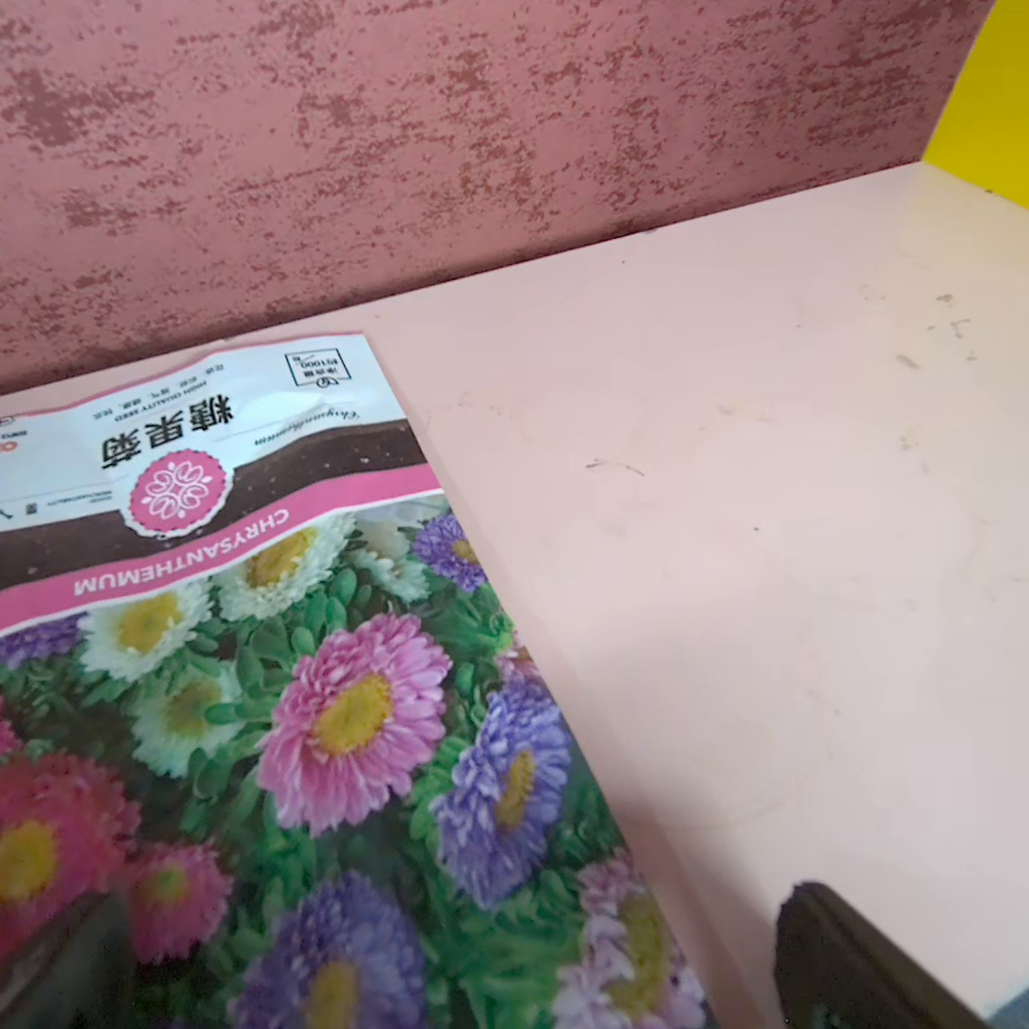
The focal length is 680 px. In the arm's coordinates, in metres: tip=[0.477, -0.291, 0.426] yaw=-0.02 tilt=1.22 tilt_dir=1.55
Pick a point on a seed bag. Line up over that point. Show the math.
Seed bag: at (285, 754)
Spot straight below the gripper: (450, 924)
Offset right in the picture ≈ -0.027 m
Offset up in the picture ≈ 0.024 m
Picture right, in the arm's axes = (cos(yaw), sin(yaw)) = (cos(-0.02), sin(-0.02)) = (1.000, -0.020)
Picture up, in the arm's axes = (-sin(yaw), cos(yaw)) = (0.020, 1.000)
Move = offset right · picture right + offset up · picture up = -0.027 · (1.000, -0.020) + 0.024 · (0.020, 1.000) = (-0.027, 0.025) m
New position = tip + move = (0.477, -0.291) + (-0.027, 0.025) = (0.450, -0.266) m
Distance to move = √((-0.027)² + 0.025²) = 0.037 m
Lined up before moving (within 0.02 m)? 0.037 ≥ 0.02, so no
